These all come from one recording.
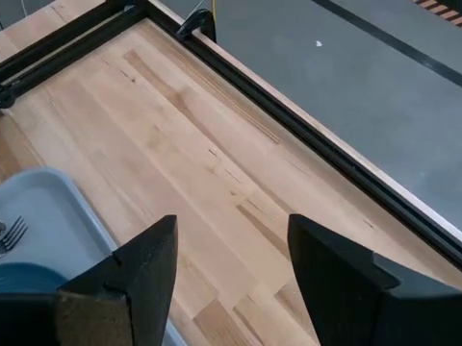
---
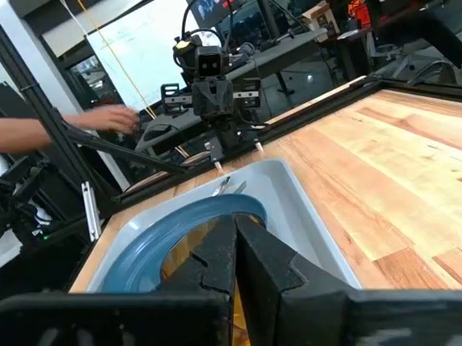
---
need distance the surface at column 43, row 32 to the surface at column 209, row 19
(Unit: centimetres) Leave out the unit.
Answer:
270.3
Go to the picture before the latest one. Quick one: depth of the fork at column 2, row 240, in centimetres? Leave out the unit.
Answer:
40.3
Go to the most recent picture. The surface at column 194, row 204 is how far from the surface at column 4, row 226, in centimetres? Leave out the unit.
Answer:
50.3
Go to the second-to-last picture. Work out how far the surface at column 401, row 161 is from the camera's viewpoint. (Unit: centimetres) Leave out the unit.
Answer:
143.3
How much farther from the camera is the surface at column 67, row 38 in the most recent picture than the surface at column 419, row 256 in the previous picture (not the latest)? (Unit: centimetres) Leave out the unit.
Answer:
276.1
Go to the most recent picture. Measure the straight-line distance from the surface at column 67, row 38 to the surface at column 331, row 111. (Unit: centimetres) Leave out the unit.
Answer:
335.6
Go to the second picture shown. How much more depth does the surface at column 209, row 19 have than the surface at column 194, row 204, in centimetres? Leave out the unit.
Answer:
81.3
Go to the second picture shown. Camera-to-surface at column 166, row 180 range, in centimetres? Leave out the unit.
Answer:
78.6
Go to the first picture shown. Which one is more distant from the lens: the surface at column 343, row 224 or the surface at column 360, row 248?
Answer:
surface at column 343, row 224
